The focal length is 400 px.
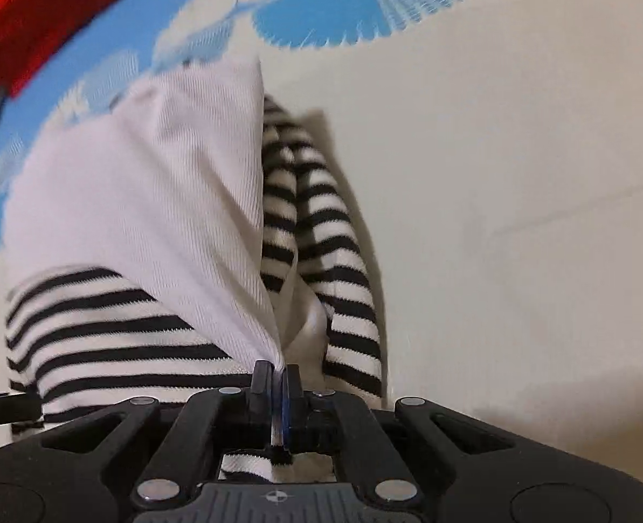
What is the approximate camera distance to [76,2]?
62.8 centimetres

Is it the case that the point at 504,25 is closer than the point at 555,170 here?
No

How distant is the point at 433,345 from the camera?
0.197 metres

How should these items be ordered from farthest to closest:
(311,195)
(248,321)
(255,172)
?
(311,195), (255,172), (248,321)

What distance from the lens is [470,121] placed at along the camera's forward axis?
0.768 ft

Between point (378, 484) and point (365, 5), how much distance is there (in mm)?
378

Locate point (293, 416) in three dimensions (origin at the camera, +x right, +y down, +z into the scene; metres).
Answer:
(-0.006, 0.038, 0.093)

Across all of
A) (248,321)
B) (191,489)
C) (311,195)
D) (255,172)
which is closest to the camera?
(191,489)

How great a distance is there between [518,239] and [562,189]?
0.042 m

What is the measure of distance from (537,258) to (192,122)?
0.187 metres

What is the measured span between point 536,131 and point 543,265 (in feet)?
0.280

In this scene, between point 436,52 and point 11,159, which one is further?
point 11,159

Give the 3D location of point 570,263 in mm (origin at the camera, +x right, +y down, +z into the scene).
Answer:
(130, 0, 181)

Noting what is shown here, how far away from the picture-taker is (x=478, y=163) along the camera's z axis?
222 mm

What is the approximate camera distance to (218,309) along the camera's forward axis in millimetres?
151

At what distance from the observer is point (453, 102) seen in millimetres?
244

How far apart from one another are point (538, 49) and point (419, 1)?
0.395ft

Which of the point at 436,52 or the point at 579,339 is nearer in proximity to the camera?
the point at 579,339

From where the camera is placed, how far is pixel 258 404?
3.87 inches

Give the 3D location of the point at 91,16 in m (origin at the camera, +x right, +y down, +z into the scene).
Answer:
(-0.501, -0.566, 0.682)

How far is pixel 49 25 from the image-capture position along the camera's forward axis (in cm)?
64.6

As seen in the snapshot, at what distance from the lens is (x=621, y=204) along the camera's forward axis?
177 millimetres

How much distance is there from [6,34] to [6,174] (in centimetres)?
39.3
